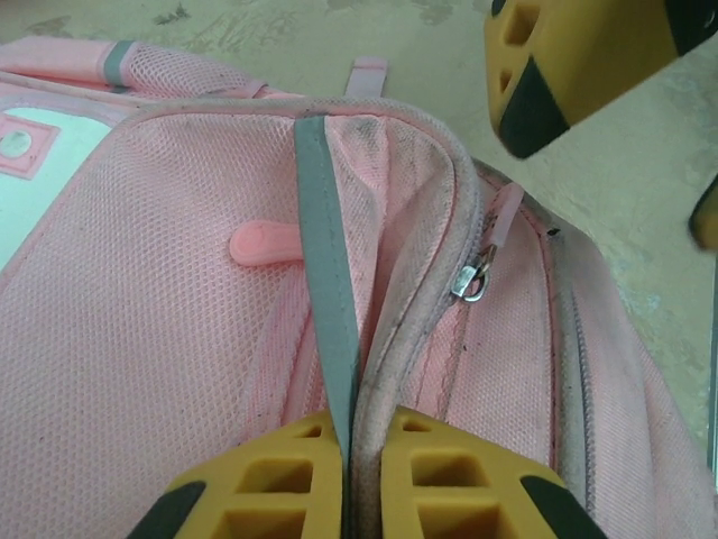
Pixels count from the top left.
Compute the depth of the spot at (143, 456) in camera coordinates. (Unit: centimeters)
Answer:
12.0 cm
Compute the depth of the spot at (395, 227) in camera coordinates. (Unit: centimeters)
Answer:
12.2 cm
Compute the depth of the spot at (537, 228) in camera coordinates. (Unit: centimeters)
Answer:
14.5 cm
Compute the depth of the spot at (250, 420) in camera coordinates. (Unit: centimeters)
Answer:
12.3 cm
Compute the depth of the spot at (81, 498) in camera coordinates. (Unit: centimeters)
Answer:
11.3 cm
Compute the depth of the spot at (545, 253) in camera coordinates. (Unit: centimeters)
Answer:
13.9 cm
